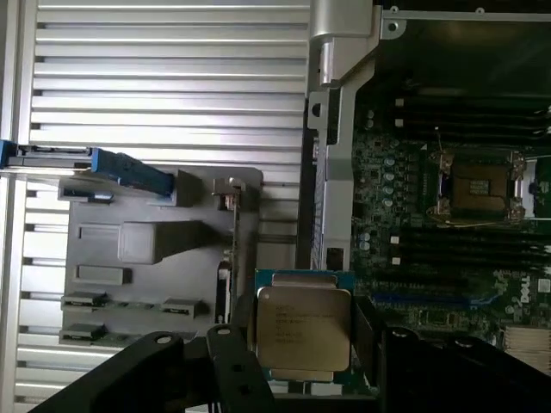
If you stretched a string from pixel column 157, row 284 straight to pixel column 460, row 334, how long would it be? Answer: Around 32.1 centimeters.
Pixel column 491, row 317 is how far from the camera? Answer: Around 33.6 centimeters.
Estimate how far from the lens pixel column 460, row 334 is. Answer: Around 33.8 centimeters.
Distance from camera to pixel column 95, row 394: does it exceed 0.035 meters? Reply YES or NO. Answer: YES.
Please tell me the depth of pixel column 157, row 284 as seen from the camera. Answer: Around 37.3 centimeters.
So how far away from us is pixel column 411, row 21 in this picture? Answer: Around 20.2 centimeters.
